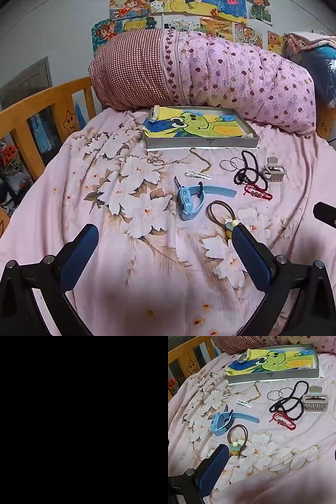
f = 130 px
Prompt: Is the surface at 288,497 farther from the camera than the surface at 274,351, or is it the other way around? Reply in plain English.
Response: That's the surface at 274,351.

Prompt: Tell me which of the surface at 291,440 and the surface at 177,395 is more distant from the lens. Reply in plain English.
Response: I think the surface at 177,395.

Prompt: If you measured from the camera, would the surface at 249,482 or the surface at 204,413 be closer? Reply in plain English.
Response: Closer: the surface at 249,482

